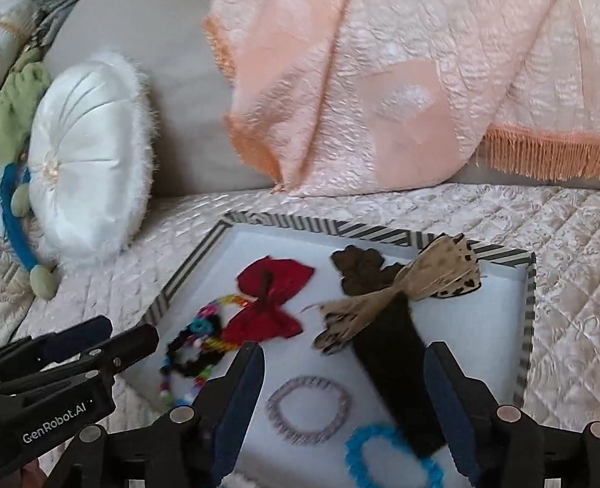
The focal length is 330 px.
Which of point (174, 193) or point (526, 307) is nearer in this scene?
point (526, 307)

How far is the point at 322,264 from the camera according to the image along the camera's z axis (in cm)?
32.7

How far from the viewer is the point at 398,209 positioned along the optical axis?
0.364m

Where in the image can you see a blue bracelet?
[393,469]

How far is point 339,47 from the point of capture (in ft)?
1.064

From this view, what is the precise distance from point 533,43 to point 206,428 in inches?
14.21

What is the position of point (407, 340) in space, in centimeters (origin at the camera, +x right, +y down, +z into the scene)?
(6.9, 6.3, 20.1)

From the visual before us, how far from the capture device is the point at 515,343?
0.197 m

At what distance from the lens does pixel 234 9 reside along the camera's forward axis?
36.2 centimetres

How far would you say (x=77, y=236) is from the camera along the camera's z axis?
470 mm

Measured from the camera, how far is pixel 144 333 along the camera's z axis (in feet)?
0.580

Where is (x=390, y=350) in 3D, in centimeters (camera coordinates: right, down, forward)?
(5.9, 7.0, 20.5)

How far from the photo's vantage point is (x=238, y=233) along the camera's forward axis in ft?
1.341

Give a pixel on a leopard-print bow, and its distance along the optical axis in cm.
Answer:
(427, 270), 23.5 cm

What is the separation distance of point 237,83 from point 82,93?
28.3cm

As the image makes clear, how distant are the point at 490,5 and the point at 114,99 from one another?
50.7 cm

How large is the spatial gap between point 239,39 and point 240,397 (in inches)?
16.99

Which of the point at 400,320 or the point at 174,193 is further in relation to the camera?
the point at 174,193

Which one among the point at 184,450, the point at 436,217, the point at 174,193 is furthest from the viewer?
the point at 174,193
